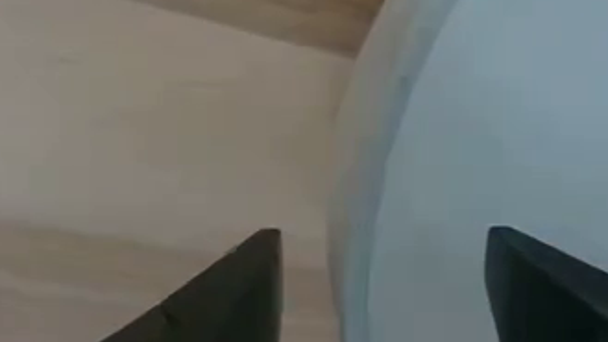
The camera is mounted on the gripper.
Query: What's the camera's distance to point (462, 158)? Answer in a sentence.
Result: Point (462, 158) appears at a camera distance of 13.9 centimetres.
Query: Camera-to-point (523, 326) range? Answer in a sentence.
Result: Point (523, 326) has a depth from the camera of 8.9 centimetres.
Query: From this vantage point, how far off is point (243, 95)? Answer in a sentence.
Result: Looking through the camera, point (243, 95) is about 13.8 centimetres away.
